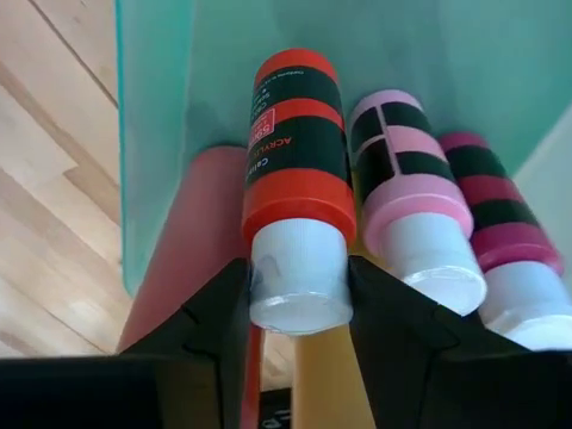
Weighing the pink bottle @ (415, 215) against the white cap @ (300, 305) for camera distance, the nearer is the white cap.
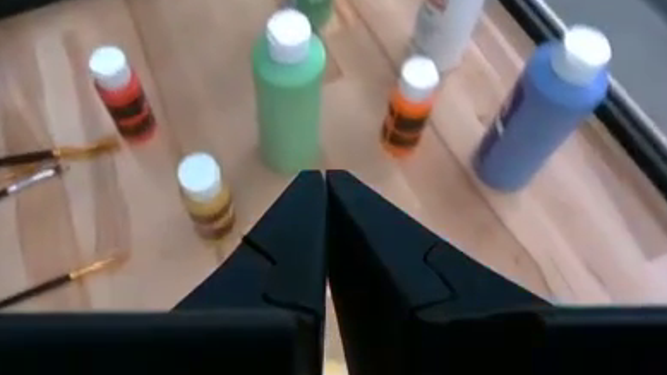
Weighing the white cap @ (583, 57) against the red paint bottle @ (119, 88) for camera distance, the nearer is the white cap.
